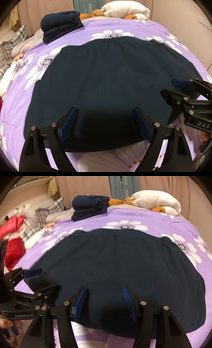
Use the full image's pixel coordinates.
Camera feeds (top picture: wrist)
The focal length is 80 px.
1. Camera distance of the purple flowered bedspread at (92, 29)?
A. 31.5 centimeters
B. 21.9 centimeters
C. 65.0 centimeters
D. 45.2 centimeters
D. 45.2 centimeters
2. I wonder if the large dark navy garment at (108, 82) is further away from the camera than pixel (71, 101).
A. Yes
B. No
A. Yes
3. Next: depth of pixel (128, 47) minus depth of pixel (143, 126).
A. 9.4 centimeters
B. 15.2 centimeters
B. 15.2 centimeters
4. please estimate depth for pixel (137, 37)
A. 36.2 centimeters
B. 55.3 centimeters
A. 36.2 centimeters
